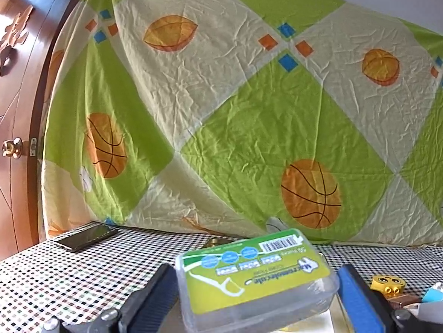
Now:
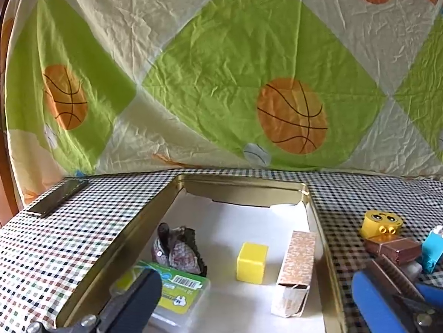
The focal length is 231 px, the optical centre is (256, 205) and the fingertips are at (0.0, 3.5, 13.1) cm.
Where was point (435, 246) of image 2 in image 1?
[433, 299]
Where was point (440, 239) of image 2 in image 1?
[438, 293]
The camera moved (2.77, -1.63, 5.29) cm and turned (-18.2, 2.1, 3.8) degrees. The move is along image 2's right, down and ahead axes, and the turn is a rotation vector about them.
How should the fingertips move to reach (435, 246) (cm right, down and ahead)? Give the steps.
In image 1: (433, 299)
Lens distortion: too large to triangulate
Depth ~ 22.5 cm
Right of the camera ~ 23.0 cm
Down from the camera ~ 5.3 cm
Offset = (right, down, depth) - fingertips = (23.0, 5.3, 22.5) - (0.0, 3.5, 13.1) = (23.0, 1.8, 9.4) cm
Would the fingertips close on that exact spot? no
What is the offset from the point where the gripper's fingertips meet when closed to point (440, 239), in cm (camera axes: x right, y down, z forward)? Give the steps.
In image 1: (438, 293)
Lens distortion: too large to triangulate
Depth ~ 22.8 cm
Right of the camera ~ 24.1 cm
Down from the camera ~ 4.5 cm
Offset = (right, down, depth) - fingertips = (24.1, 4.5, 22.8) - (0.0, 3.5, 13.1) = (24.1, 1.0, 9.7) cm
Would the fingertips close on that exact spot? no
